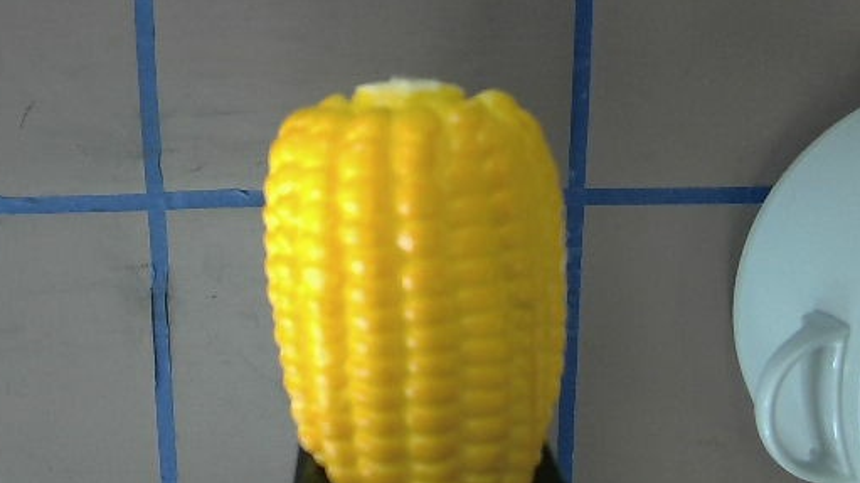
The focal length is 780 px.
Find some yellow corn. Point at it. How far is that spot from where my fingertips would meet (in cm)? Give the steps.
Where the fingertips would meet: at (416, 462), depth ≈ 16.0 cm
Yellow corn: at (413, 212), depth ≈ 11.4 cm
Ahead = object depth - fingertip depth = 11.4 - 16.0 = -4.6 cm
Right of the fingertips ≈ -0.4 cm
Down from the fingertips ≈ -5.3 cm
Straight-line distance = √(ahead² + right² + down²) = √((-4.6)² + (-0.4)² + (-5.3)²) = 7.0 cm
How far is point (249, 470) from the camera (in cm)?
47.1
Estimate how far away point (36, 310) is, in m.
0.455
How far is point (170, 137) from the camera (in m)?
0.437
